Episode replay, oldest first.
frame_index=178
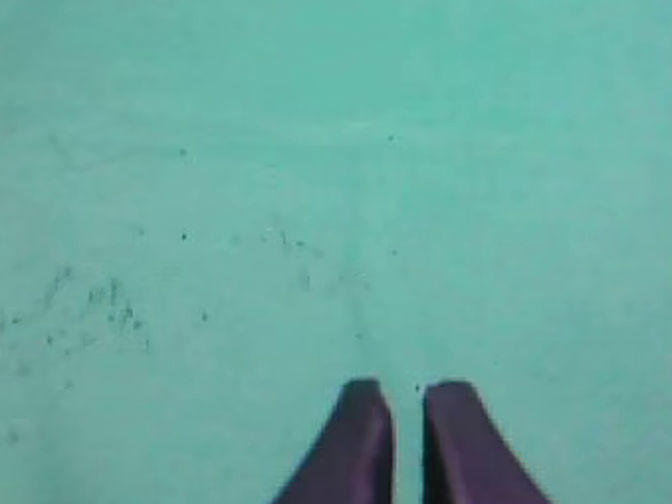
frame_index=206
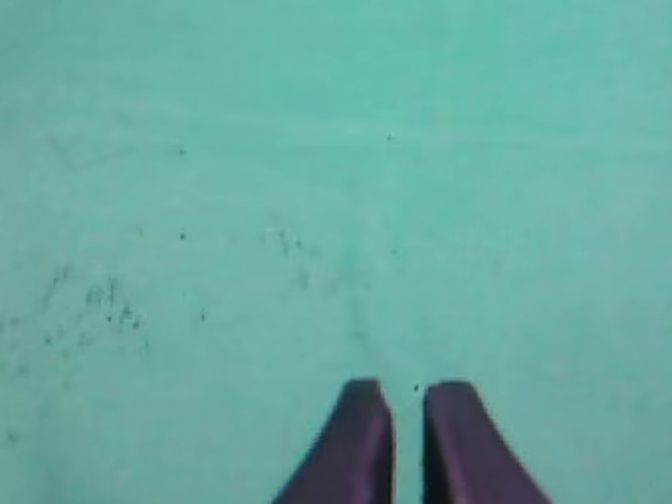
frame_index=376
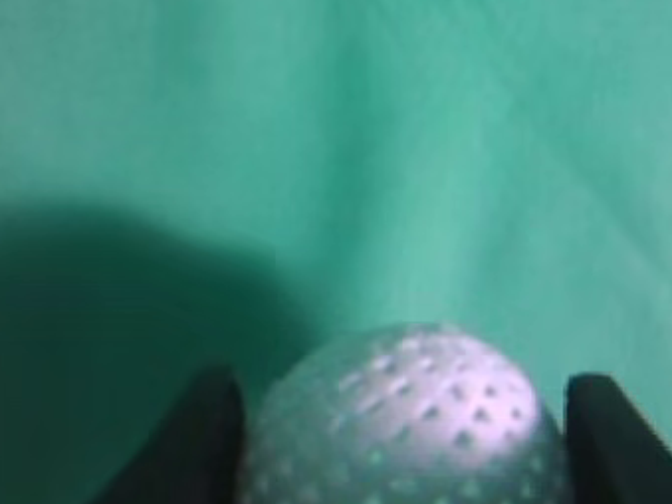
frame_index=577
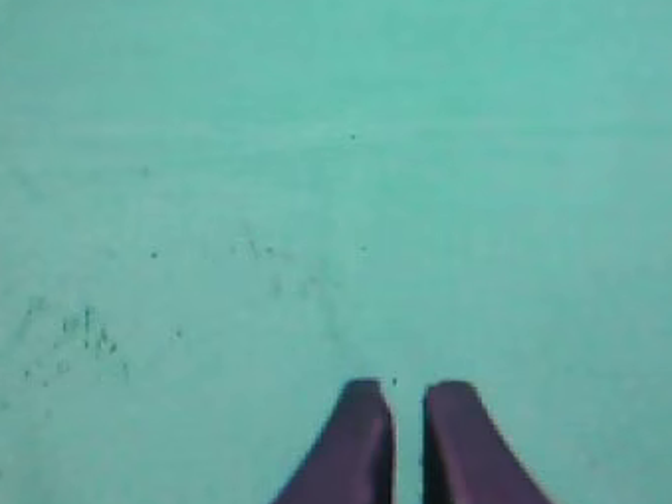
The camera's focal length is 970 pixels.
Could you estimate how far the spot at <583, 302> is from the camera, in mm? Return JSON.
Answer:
{"answer_mm": 307}
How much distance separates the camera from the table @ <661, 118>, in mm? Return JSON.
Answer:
{"answer_mm": 367}
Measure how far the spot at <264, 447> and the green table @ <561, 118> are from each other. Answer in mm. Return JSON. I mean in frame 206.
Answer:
{"answer_mm": 188}
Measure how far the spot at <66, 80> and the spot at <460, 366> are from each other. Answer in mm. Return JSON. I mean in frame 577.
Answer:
{"answer_mm": 263}
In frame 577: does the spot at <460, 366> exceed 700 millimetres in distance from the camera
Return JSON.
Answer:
{"answer": false}
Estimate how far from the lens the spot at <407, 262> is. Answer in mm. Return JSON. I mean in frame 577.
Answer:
{"answer_mm": 334}
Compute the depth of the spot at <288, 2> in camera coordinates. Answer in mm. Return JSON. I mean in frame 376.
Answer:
{"answer_mm": 135}
